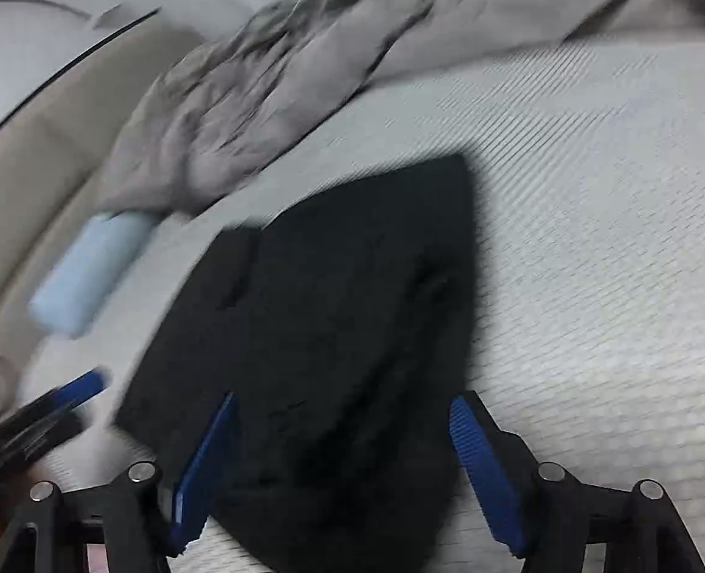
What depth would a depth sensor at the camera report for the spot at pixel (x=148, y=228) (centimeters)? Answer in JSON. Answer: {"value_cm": 91.8}
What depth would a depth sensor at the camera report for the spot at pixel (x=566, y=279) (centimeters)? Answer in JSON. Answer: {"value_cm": 18.1}
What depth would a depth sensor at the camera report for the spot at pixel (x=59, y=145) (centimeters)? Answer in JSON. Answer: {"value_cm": 106.7}
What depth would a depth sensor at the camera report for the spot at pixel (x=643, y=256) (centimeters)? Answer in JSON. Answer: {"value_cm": 15.8}
